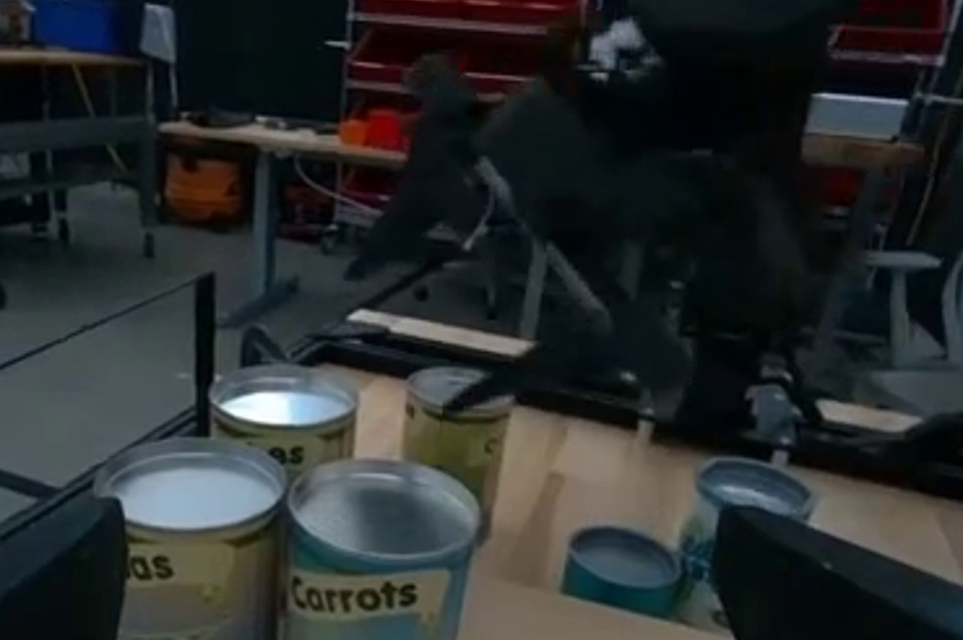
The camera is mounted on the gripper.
If the wrist camera rolled 180 degrees about its lens axis, on which side of the yellowish-green can at (454, 443) would the teal can at (623, 573) appear, right or left?

Left.

Suppose the teal can at (623, 573) is rotated so it points at the yellowish-green can at (454, 443). Does it then point right or left in the camera's view?

Left.

Treating the image as a 2D array with row 0 at the bottom, is the teal can at (623, 573) in a higher-numbered row than the yellowish-green can at (454, 443)?

No.

